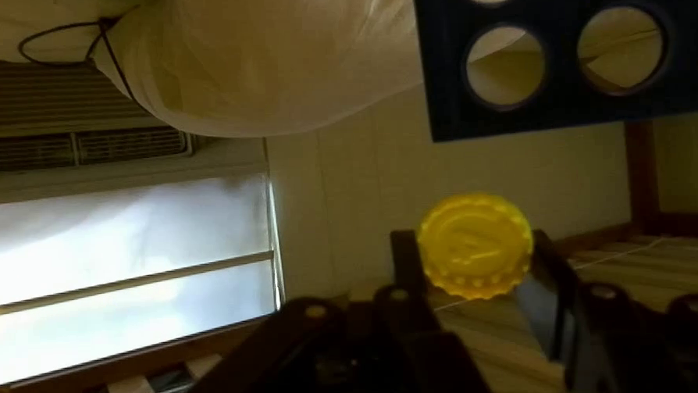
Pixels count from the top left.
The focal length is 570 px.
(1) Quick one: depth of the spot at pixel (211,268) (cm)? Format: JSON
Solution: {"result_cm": 126.4}
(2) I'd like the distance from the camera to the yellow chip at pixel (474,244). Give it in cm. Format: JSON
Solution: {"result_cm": 16.4}
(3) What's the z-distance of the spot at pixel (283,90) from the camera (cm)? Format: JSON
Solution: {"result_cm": 52.4}
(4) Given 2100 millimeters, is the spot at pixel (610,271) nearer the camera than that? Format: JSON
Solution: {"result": true}
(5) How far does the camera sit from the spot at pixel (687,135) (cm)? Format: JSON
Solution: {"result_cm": 180.3}
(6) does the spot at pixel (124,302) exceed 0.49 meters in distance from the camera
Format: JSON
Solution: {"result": true}
